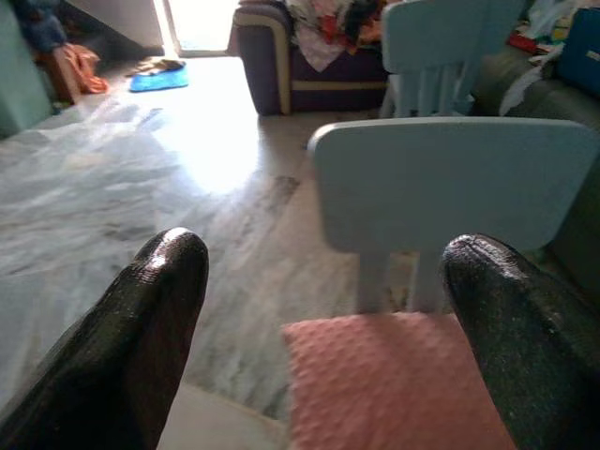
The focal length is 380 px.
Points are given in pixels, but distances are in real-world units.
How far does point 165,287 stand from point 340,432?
18.12 inches

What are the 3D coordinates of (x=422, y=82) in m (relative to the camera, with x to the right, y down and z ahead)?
(0.373, -0.447, 1.197)

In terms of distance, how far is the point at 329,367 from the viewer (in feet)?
1.71

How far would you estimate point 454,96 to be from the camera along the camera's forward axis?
4.480ft

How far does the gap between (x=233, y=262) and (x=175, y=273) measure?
1.11 m

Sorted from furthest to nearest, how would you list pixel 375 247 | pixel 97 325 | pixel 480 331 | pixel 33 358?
pixel 33 358 → pixel 375 247 → pixel 480 331 → pixel 97 325

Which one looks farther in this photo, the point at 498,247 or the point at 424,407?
the point at 424,407

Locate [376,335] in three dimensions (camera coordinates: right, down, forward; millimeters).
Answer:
(105, 158, 551)

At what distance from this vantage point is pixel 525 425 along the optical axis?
0.230 feet

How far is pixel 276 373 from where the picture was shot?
90.1 centimetres

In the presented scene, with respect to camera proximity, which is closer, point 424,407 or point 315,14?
point 424,407

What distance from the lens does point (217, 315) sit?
40.35 inches

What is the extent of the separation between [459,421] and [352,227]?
26.9 cm

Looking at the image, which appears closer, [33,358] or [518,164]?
[518,164]

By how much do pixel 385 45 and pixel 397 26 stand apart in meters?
0.05

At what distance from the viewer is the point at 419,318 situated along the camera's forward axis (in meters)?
0.57

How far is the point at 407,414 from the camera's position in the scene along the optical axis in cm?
46.3

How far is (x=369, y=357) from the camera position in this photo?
0.52 metres

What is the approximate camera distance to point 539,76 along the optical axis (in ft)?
3.75

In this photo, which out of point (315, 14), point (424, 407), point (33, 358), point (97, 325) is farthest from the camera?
point (315, 14)

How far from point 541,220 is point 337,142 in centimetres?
30.8

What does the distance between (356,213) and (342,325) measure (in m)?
0.18

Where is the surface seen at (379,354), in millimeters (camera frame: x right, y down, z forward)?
(104, 177, 524)
